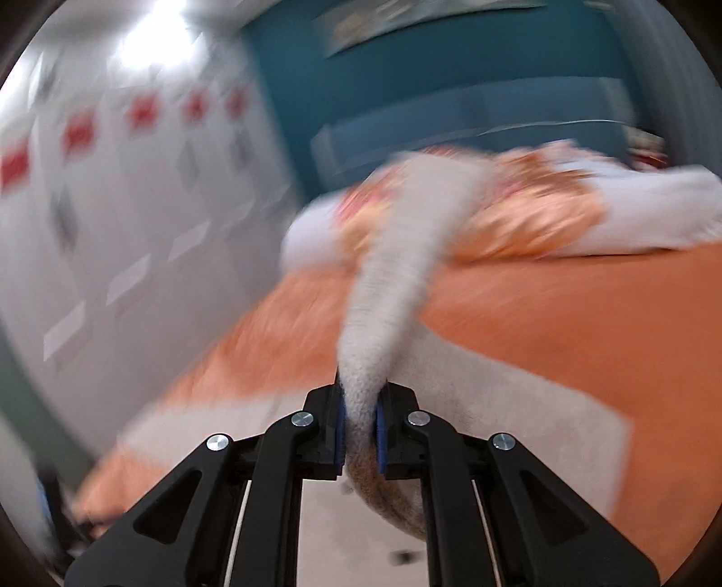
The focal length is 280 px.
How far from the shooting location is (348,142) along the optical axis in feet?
4.838

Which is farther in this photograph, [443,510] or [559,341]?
[559,341]

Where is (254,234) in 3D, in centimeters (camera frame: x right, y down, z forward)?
(-66.8, -36.7, 163.0)

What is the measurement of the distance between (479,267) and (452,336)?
26.2 cm

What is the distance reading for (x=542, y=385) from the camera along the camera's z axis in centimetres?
28.3

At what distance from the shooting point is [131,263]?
2.941 ft

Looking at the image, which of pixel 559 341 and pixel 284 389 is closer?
pixel 559 341

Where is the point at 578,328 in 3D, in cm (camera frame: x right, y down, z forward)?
(34.6, 5.6, 34.0)

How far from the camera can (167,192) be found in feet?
3.511

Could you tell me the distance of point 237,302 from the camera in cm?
147.4

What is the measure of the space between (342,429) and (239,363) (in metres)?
0.592

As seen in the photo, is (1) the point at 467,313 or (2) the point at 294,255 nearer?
(1) the point at 467,313

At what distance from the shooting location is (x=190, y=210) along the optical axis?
1.203 metres

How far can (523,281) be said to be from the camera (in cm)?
50.7

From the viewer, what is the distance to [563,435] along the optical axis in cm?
20.8

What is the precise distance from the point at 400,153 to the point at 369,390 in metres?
1.529

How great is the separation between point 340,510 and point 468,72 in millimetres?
1754

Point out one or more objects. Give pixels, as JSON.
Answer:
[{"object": "sleeve", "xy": [397, 270]}]
